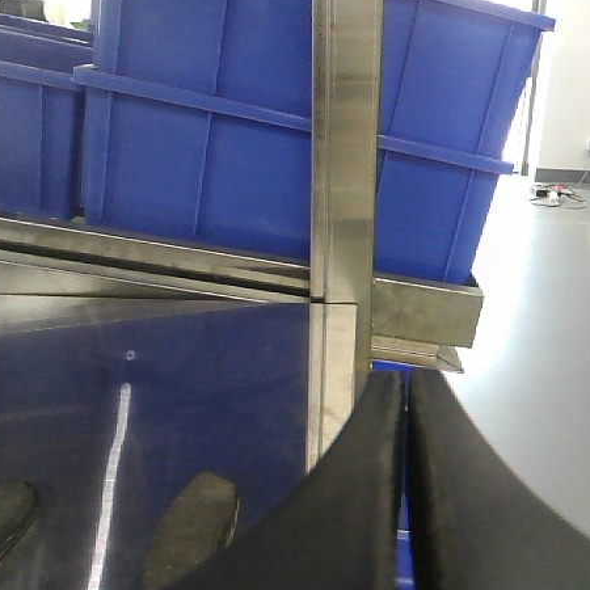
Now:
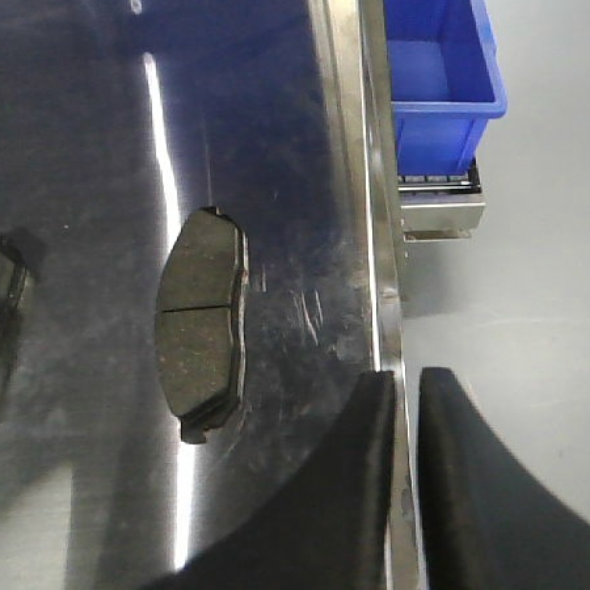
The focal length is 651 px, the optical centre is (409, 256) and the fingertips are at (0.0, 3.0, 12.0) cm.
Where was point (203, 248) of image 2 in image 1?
[204, 497]
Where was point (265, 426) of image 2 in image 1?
out of view
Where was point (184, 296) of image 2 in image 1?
[180, 528]
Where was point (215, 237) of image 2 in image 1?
[216, 491]
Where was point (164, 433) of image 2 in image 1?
out of view
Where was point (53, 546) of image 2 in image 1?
out of view
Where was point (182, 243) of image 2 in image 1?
[186, 492]
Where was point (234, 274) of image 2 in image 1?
[226, 520]
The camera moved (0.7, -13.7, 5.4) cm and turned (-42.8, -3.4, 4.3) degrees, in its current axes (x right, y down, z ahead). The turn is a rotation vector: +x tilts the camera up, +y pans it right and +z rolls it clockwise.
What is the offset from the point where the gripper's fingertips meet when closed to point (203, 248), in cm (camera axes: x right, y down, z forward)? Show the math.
Match in image 1: (204, 497)
Lens distortion: small
Corrected for the turn = (204, 497) rotated by (42.8, 3.4, -4.3) degrees = (245, 1)
Disparity in y = 1 − 248 = -247 px
Pixels from centre = 1 − 256 = -255 px
Depth = (focal length × move down − pixels from centre × move ahead) / disparity = (651 × (-13.7) − (-255) × 5.4) / (-247) = (-8918.7 − (-1377)) / (-247) = -7541.7 / (-247) = 30.5 cm
Right of the camera = (x − centre x) × depth / focal length = (203 − 409) × 30.5 / 651 = -9.7 cm
Down from the camera = (y − centre y) × depth / focal length = (248 − 256) × 30.5 / 651 = -0.4 cm
Offset = (right, down, depth) − fingertips = (-9.7, -0.4, 30.5) − (0.0, 3.0, 12.0) = (-9.7, -3.4, 18.5) cm
Between the fingers? no
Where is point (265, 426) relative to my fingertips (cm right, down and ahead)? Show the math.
Match in image 1: out of view, so can't triangulate
Depth ≈ 27.5 cm
Right of the camera = (x − centre x) × depth / focal length = (265 − 409) × 27.5 / 651 = -6.1 cm
Down from the camera = (y − centre y) × depth / focal length = (426 − 256) × 27.5 / 651 = 7.2 cm
Offset = (right, down, depth) − fingertips = (-6.1, 7.2, 27.5) − (0.0, 3.0, 12.0) = (-6.1, 4.2, 15.5) cm
Between the fingers? no
